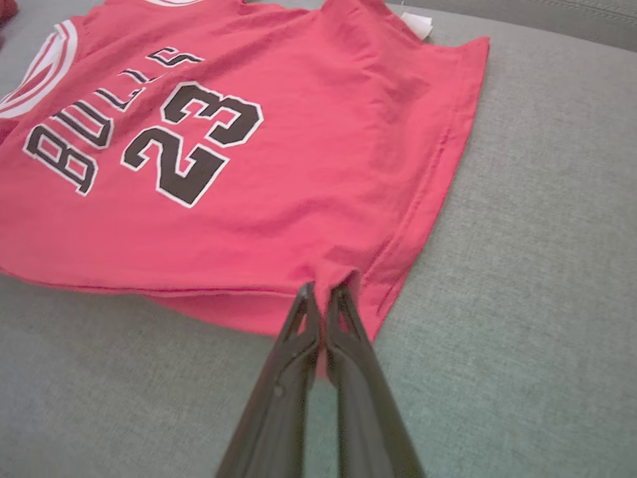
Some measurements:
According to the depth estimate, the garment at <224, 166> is 9 inches from the camera.
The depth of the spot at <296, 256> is 7 inches.
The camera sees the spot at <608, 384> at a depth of 6 inches.
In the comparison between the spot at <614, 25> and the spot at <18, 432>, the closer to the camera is the spot at <18, 432>.
